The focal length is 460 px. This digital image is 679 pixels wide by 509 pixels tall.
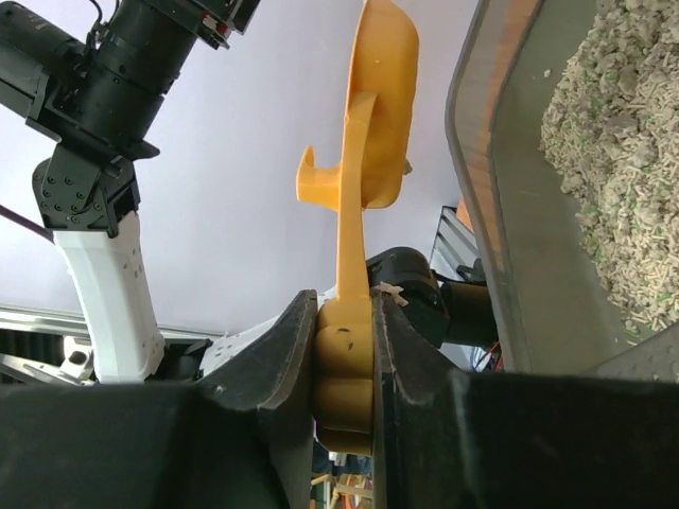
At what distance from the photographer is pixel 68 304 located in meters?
0.795

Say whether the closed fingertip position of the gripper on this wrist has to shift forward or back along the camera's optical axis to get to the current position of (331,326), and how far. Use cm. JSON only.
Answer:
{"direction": "back", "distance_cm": 3.1}

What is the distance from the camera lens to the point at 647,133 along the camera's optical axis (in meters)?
0.286

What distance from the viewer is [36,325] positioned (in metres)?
0.786

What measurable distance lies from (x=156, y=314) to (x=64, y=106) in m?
0.540

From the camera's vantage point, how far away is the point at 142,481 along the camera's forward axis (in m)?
0.037

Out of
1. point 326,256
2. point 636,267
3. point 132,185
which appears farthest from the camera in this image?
point 326,256

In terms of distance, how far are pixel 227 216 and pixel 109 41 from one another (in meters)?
0.426

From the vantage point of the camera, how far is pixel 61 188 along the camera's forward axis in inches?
14.37

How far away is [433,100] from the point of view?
0.687 m

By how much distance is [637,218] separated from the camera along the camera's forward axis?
280 millimetres

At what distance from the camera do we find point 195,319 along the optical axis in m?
0.821

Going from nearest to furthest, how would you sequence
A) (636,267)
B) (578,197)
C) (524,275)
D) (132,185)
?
1. (636,267)
2. (524,275)
3. (578,197)
4. (132,185)

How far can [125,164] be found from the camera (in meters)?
0.390

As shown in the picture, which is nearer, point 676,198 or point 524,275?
point 676,198

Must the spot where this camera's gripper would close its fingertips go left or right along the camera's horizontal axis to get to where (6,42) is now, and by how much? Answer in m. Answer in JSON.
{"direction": "left", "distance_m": 0.226}

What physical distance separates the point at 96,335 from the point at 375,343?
421 millimetres

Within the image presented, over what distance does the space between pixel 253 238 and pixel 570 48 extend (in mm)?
534

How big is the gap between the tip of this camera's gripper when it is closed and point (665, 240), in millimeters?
217

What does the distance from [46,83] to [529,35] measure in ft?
1.205

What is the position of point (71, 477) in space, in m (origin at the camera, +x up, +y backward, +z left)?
(-0.015, -0.031, 0.018)

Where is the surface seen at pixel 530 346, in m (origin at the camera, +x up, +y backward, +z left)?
(-0.058, -0.287, -0.121)

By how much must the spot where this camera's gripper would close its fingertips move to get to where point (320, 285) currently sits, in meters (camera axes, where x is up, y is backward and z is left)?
(-0.038, -0.647, 0.033)

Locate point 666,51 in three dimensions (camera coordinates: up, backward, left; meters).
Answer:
(0.126, -0.277, -0.203)

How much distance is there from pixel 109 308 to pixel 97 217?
0.096 metres

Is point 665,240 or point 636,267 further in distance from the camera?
point 636,267

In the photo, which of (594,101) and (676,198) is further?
(594,101)
